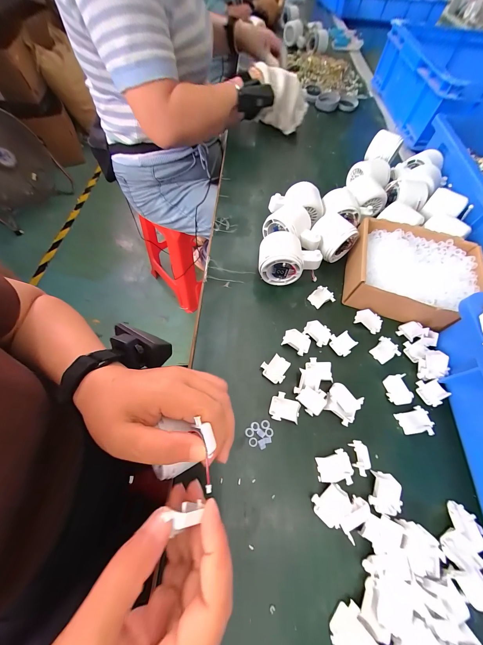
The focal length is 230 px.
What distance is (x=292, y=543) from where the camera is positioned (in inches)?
8.01

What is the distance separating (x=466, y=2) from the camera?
1.280 metres

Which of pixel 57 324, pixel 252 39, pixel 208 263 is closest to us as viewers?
pixel 57 324

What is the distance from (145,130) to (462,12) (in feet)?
7.308

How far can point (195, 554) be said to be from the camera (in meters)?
0.148

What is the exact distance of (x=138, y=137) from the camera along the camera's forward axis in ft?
1.720

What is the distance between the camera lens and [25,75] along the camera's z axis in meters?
1.187

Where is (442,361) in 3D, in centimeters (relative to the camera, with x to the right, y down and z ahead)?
(24.3, 4.8, 27.3)

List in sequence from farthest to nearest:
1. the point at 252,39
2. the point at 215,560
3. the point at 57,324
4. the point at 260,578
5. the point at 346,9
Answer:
the point at 346,9 → the point at 252,39 → the point at 57,324 → the point at 260,578 → the point at 215,560

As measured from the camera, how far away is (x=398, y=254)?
32.1 cm

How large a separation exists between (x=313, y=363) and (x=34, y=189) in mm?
1737

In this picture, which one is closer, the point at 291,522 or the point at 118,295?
the point at 291,522

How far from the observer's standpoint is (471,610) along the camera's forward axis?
0.619 feet

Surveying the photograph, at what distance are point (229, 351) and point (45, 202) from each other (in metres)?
1.637

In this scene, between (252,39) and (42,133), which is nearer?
(252,39)

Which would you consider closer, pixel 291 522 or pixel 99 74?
pixel 291 522

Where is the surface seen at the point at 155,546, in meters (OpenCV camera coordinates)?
(-0.051, 0.132, 0.133)

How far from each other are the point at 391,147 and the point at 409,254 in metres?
0.294

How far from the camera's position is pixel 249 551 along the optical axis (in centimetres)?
19.8

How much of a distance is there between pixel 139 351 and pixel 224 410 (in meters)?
0.114

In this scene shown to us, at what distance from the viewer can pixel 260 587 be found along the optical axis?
18.9 centimetres

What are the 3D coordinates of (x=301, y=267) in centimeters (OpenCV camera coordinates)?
(8.0, -7.3, 30.1)

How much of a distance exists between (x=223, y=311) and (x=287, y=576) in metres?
0.266
